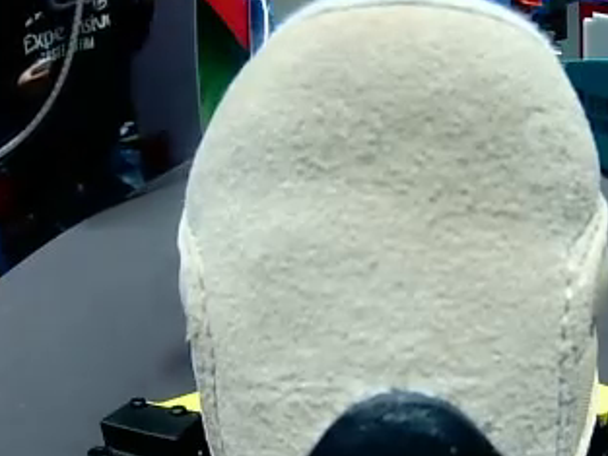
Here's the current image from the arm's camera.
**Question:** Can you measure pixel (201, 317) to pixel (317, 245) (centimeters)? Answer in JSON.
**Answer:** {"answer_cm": 2.4}

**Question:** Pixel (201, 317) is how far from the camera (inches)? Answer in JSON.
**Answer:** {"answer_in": 2.6}

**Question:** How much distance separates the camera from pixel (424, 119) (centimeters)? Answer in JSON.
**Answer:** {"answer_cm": 5.7}

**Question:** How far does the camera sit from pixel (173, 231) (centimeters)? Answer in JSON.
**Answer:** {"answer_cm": 35.2}

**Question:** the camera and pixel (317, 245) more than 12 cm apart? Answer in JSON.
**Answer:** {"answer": false}

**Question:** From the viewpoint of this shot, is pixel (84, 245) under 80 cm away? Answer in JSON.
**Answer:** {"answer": true}

